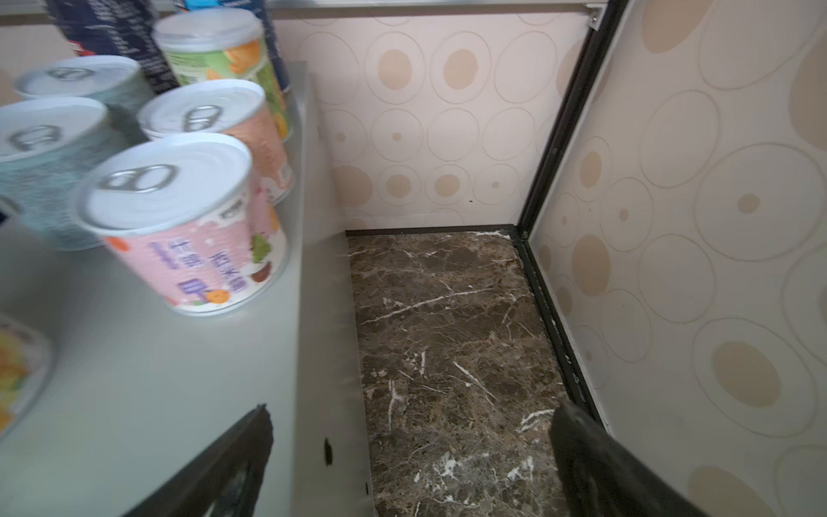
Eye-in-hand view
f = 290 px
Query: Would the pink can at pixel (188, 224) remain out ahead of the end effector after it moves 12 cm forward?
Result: no
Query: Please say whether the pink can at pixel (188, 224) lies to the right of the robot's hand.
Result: no
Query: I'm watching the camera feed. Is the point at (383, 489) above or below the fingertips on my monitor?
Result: below
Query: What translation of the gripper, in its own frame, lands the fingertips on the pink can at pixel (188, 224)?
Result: left: 9.5 cm, up: 4.4 cm and forward: 5.6 cm
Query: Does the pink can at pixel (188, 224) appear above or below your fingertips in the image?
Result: above
